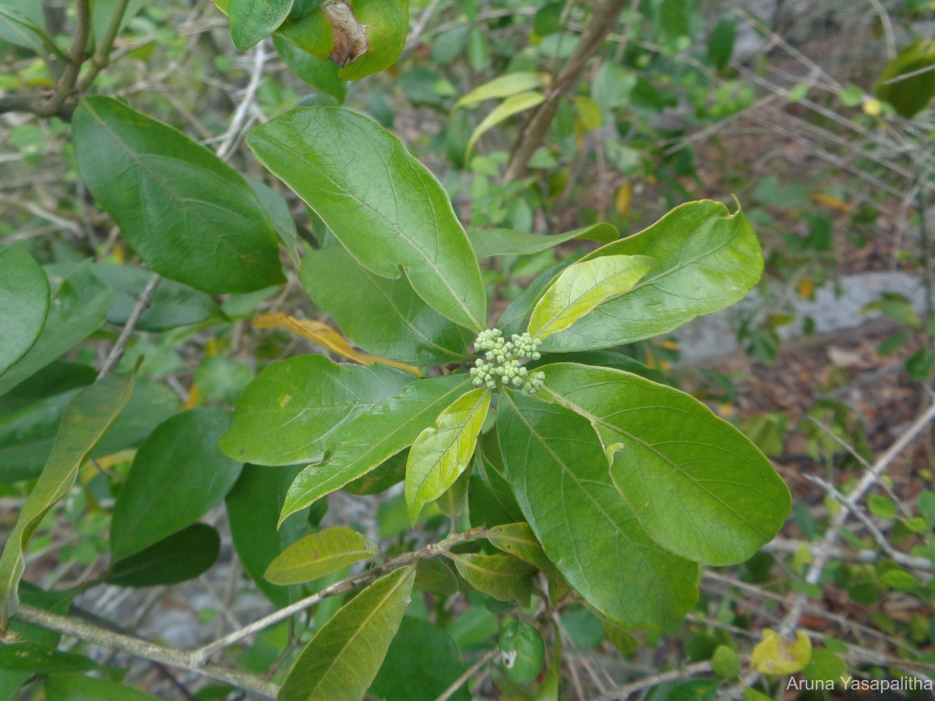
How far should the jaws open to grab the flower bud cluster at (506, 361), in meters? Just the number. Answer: 0.021
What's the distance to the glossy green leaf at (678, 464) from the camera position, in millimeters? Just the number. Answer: 189
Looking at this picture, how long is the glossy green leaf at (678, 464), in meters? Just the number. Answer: 0.069
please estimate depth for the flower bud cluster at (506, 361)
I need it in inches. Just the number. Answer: 8.2
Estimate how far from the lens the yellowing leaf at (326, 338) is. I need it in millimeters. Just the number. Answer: 249
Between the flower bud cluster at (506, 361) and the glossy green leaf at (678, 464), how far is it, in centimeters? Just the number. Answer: 5.4
